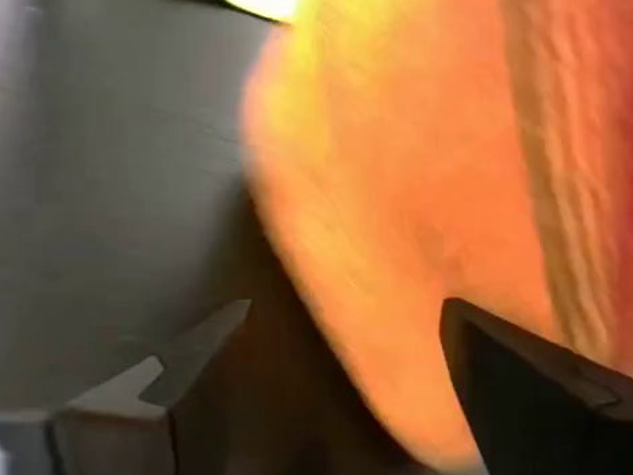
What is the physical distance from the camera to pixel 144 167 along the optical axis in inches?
6.57

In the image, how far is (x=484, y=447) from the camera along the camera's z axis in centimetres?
8.6

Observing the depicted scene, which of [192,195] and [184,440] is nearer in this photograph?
[184,440]

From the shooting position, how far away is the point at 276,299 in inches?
5.86

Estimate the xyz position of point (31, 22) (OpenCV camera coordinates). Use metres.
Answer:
(-0.134, -0.101, 0.201)

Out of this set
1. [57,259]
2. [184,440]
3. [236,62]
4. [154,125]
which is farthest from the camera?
[236,62]

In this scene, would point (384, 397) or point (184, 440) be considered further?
point (384, 397)

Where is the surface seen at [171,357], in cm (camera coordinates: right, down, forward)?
(-2.4, 2.0, 7.2)

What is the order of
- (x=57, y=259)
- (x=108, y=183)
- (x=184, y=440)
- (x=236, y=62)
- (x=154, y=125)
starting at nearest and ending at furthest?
(x=184, y=440) < (x=57, y=259) < (x=108, y=183) < (x=154, y=125) < (x=236, y=62)

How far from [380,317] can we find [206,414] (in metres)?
0.084

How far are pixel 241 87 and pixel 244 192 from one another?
0.268 feet

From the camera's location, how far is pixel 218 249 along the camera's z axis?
0.505ft

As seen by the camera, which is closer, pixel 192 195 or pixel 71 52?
pixel 192 195

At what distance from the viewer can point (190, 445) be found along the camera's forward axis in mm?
64

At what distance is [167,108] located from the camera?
19.6cm

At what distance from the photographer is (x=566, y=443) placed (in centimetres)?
6.4

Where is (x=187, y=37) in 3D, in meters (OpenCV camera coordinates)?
(-0.073, -0.113, 0.246)

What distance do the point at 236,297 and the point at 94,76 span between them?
127 millimetres

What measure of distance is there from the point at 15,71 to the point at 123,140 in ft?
0.181

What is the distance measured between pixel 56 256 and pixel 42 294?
1.4 centimetres

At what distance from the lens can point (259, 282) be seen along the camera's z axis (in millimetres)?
151

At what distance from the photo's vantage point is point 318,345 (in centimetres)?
14.3

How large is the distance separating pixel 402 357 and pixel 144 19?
226 millimetres
